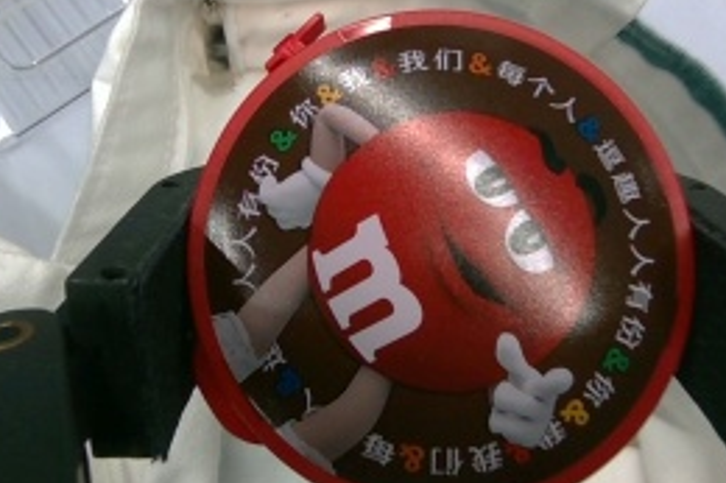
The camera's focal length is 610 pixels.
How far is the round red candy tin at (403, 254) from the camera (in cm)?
7.2
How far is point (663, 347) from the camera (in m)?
0.07
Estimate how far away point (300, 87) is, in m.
0.07
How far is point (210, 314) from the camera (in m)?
0.07
